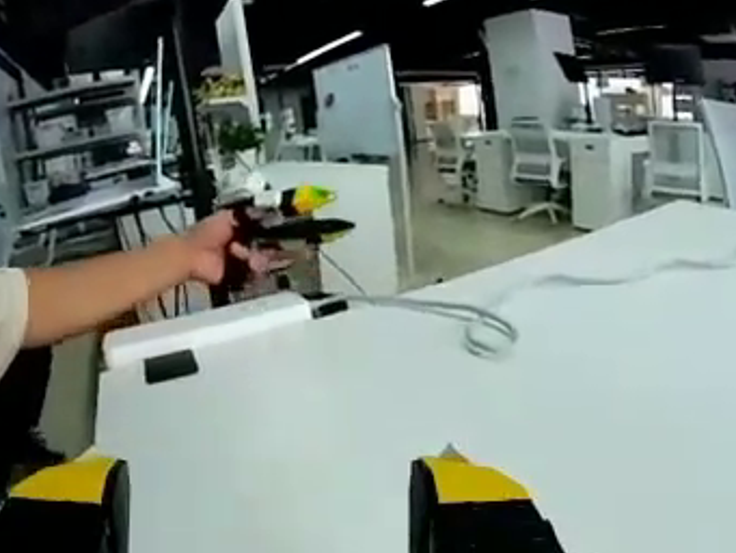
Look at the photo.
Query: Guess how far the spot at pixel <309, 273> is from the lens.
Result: It's about 2087 millimeters away.
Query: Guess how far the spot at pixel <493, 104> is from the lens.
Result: It's about 5193 millimeters away.
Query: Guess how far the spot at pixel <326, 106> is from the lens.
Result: It's about 2825 millimeters away.
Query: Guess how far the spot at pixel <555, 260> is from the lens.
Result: It's about 597 millimeters away.
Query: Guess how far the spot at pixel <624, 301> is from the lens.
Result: It's about 447 millimeters away.
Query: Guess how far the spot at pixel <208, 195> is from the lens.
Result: It's about 856 millimeters away.
